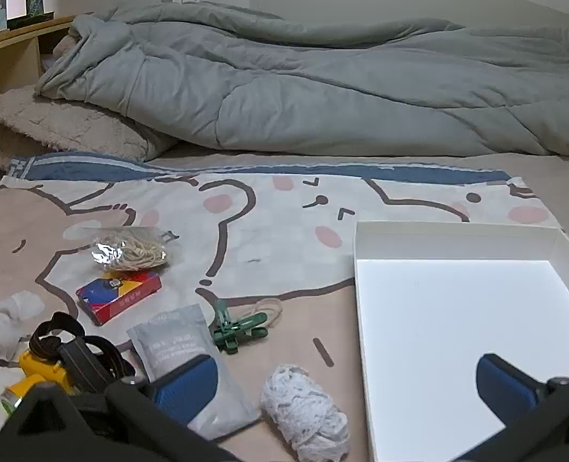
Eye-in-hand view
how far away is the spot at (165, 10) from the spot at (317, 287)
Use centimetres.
86.5 centimetres
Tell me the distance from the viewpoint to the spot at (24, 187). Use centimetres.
62.8 centimetres
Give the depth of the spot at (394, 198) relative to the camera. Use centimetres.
57.7 centimetres
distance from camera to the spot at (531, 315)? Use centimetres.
35.9 centimetres
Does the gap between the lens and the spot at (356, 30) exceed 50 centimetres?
Yes
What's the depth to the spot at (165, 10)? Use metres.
0.896 metres
